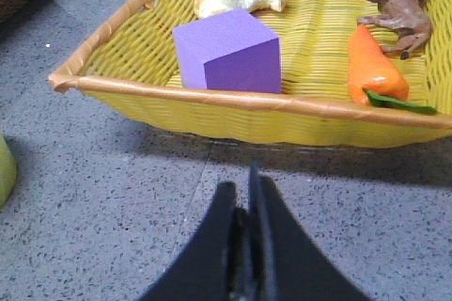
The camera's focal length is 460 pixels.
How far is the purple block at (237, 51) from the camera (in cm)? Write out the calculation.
Actual size ≈ 7.6 cm
Endpoints: (177, 53), (279, 50)
Size in the image = √((279 - 177)² + (53 - 50)²) = 102 px
Depth = focal length × actual size / size in the image = 460 × 7.6 / 102 = 34.3 cm
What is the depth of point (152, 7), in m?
0.428
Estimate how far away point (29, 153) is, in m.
0.361
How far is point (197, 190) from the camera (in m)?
0.318
